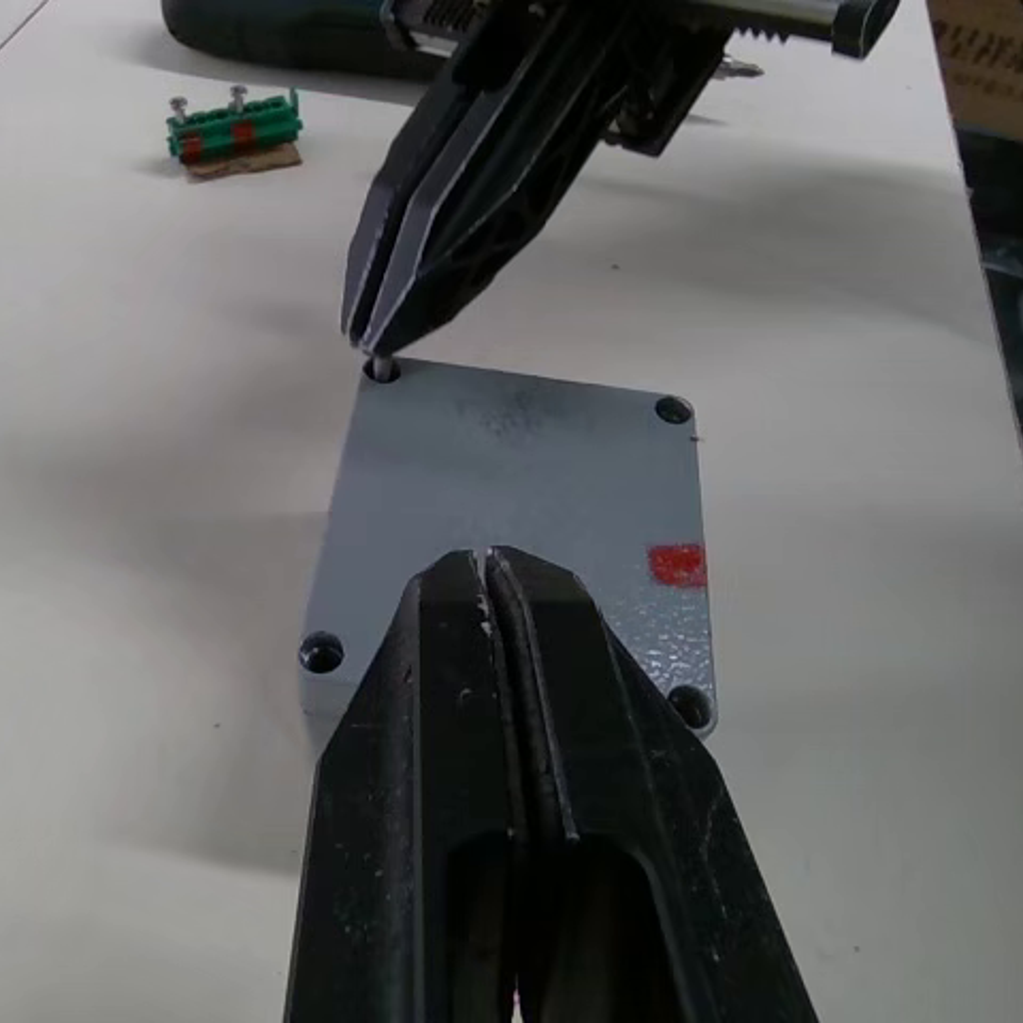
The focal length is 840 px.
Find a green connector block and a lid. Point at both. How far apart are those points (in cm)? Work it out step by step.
Green connector block: at (231, 135), depth ≈ 30.2 cm
Lid: at (508, 482), depth ≈ 15.5 cm
Gap across the image ≈ 15.4 cm
Depth gap = 30.2 − 15.5 = 14.7 cm
Distance = √(gap across the image² + depth gap²) = √(15.4² + 14.7²) = 21.3 cm
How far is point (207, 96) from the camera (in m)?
0.331
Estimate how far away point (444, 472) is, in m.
0.155
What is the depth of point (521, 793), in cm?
6.1
